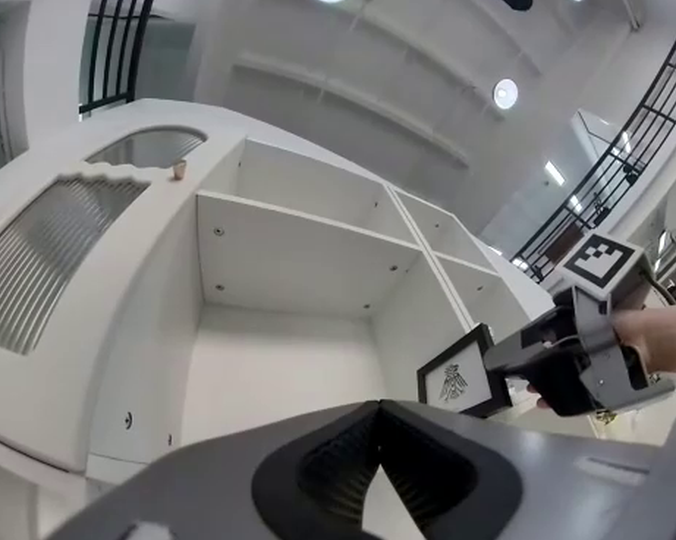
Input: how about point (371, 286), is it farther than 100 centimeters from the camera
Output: No.
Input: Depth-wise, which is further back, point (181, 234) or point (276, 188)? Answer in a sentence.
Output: The more distant is point (276, 188).
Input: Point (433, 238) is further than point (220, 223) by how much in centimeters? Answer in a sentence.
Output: My estimate is 45 centimeters.
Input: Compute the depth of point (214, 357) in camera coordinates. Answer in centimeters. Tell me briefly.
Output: Close to 37 centimeters.
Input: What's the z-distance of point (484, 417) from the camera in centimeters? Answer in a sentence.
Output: The camera is 17 centimeters from point (484, 417).
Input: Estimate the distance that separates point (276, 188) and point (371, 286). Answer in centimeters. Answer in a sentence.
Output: My estimate is 38 centimeters.
